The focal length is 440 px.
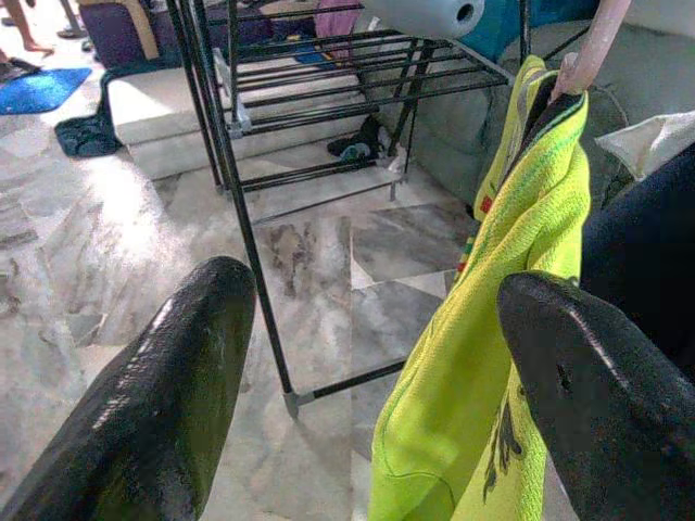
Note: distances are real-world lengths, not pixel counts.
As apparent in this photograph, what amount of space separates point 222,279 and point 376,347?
2.965ft

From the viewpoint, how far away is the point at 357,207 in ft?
4.292

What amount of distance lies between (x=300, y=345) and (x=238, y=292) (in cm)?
90.7

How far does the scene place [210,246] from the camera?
1.187m

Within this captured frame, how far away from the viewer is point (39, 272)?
111.4 centimetres

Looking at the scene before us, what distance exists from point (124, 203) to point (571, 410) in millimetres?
1458

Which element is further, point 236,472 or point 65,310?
point 65,310

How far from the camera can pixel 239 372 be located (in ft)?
0.301

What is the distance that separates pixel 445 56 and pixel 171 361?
996 mm

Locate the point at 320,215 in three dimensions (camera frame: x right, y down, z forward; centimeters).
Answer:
(-9.3, -13.1, 128.7)

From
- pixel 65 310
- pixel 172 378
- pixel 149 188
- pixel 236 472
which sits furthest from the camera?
pixel 149 188

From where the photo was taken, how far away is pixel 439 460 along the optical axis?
0.727 feet

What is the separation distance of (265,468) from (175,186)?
949 millimetres

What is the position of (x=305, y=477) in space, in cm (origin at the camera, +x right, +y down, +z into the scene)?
(-8.3, 37.9, 77.3)

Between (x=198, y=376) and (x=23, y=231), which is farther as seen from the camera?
(x=23, y=231)

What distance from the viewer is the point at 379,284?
108.8 centimetres

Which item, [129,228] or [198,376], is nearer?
[198,376]

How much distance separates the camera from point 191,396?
0.205 feet

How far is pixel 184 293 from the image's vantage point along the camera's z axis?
0.076 metres

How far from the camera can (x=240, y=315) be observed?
0.087 m

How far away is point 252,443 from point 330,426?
0.147 m

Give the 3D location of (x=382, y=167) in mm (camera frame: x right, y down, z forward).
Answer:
(98, -306, 1456)

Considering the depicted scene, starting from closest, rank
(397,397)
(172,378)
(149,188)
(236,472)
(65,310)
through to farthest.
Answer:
(172,378) → (397,397) → (236,472) → (65,310) → (149,188)
